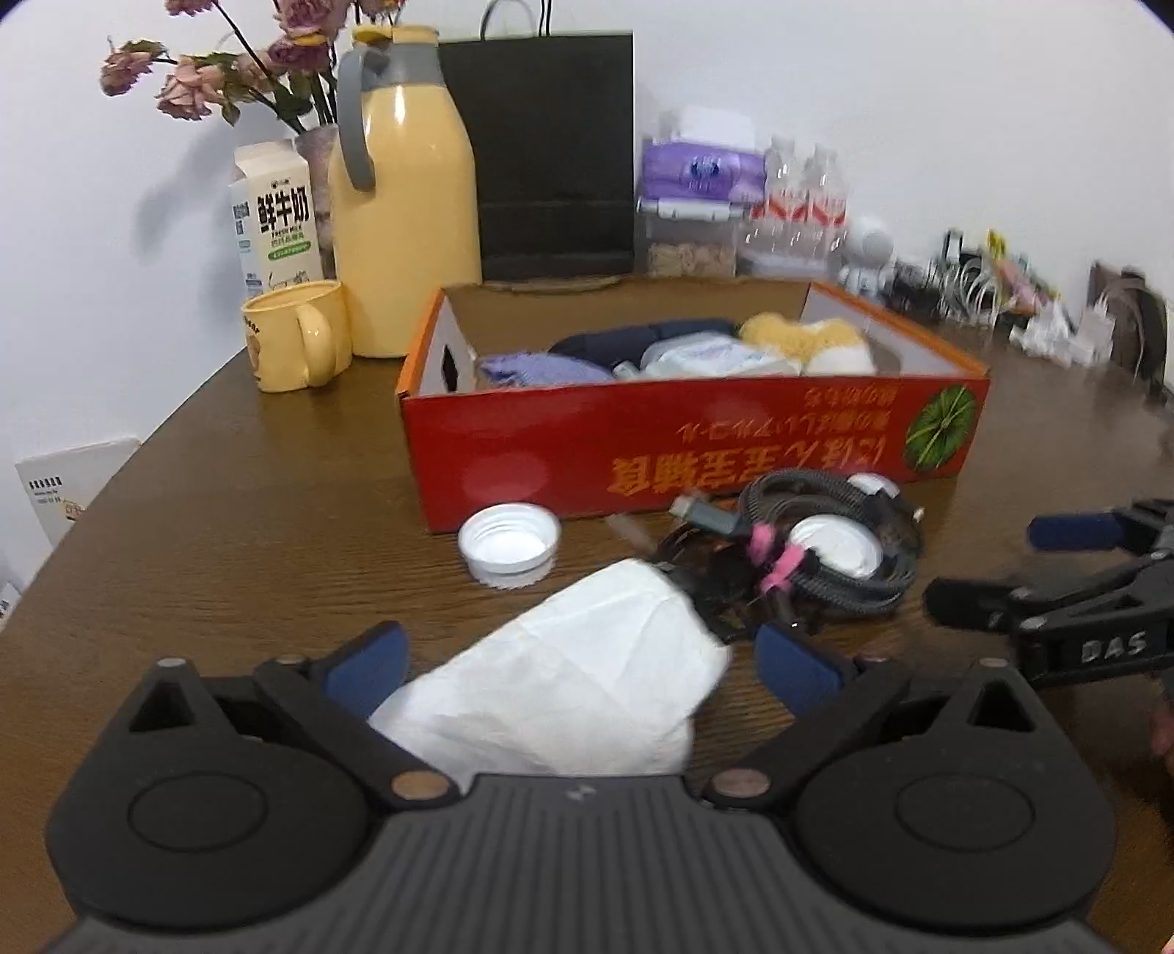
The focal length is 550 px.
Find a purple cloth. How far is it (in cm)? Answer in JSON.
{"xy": [523, 369], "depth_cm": 29.3}
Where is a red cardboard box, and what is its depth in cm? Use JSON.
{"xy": [625, 445], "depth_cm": 23.9}
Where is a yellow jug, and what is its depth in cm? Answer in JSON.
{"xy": [401, 164], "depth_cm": 37.5}
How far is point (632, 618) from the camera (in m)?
0.174
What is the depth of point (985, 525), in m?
0.252
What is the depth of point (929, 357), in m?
0.309
